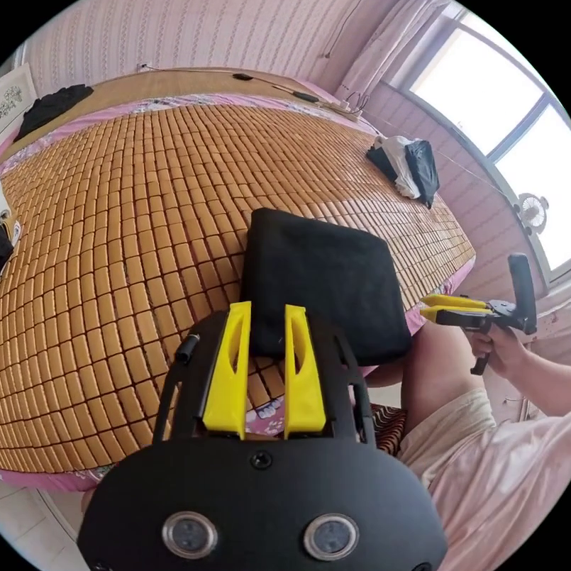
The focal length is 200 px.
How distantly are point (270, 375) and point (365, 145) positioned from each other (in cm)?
104.4

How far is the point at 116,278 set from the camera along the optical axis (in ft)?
0.719

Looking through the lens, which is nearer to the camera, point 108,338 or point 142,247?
point 108,338

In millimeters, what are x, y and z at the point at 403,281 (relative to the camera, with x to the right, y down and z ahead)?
(276, -13, 427)

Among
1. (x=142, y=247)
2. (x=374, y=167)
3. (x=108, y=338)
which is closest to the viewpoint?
(x=108, y=338)

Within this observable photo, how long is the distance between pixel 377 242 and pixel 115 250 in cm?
43.5

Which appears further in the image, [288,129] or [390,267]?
[288,129]

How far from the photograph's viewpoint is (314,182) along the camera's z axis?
48.0 centimetres

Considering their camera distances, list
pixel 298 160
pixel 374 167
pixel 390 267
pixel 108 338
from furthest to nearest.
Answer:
pixel 374 167, pixel 298 160, pixel 390 267, pixel 108 338

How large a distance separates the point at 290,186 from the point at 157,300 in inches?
14.45

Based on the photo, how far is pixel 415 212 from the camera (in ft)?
2.107

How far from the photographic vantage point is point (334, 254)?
292mm

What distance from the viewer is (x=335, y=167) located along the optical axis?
1.809ft

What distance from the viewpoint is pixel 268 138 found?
1.664ft

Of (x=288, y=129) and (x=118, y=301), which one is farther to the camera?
(x=288, y=129)

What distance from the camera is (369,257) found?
0.316 m

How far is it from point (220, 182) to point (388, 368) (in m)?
0.630

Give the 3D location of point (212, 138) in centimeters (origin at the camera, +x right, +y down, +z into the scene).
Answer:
(-18.3, -39.6, 43.2)

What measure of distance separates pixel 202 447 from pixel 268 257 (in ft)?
0.748

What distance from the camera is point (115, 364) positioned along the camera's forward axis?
17.7 cm

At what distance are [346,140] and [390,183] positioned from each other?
26.7cm

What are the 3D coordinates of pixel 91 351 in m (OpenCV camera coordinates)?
(-0.248, 0.079, 0.169)

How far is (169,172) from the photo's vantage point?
0.338 meters
